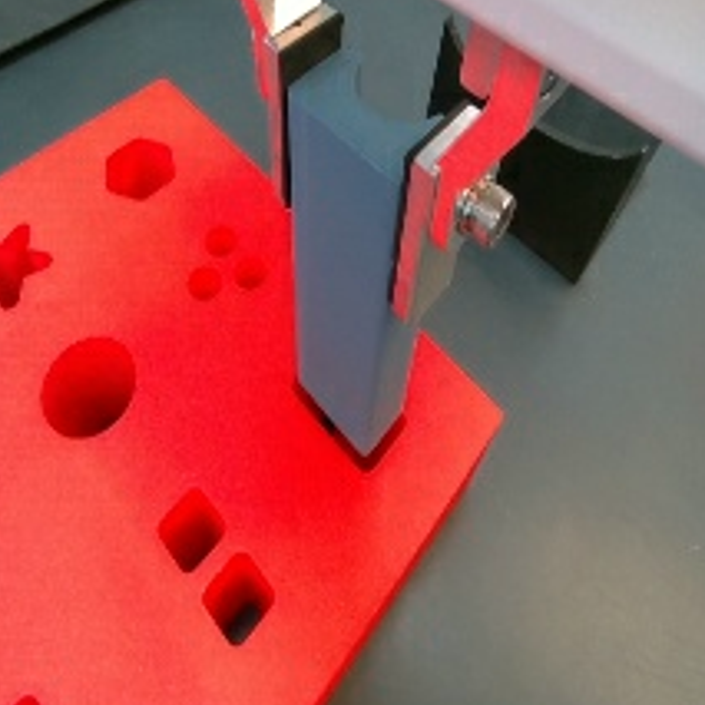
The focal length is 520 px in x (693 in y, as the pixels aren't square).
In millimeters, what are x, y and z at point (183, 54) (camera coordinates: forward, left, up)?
(373, 125, 166)

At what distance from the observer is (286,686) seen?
158 mm

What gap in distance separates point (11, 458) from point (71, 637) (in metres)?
0.06

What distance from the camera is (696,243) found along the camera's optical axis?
1.111 ft

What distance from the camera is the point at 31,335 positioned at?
200mm

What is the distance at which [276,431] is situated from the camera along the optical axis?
19.4 cm

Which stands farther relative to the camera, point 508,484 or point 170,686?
point 508,484

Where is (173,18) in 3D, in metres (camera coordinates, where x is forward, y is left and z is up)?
(0.393, 0.140, 0.197)

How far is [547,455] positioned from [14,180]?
275mm

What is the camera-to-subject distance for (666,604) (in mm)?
234

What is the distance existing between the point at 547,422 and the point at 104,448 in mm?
206

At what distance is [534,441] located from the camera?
262 millimetres

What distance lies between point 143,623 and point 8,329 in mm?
109

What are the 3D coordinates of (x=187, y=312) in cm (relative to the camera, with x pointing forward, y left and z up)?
(21.3, 6.9, 1.2)

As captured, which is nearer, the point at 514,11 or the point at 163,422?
the point at 514,11

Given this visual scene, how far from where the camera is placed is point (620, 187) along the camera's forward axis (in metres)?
0.27

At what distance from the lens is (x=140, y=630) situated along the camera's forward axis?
160 mm

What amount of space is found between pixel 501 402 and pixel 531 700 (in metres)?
0.10

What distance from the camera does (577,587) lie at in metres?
0.23

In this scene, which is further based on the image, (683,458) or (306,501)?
(683,458)

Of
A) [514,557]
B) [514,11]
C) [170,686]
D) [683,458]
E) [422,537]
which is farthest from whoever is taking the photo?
[683,458]

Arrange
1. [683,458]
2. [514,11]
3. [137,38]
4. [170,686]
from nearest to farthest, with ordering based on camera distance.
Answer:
[514,11]
[170,686]
[683,458]
[137,38]

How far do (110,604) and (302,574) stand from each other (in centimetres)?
6.2
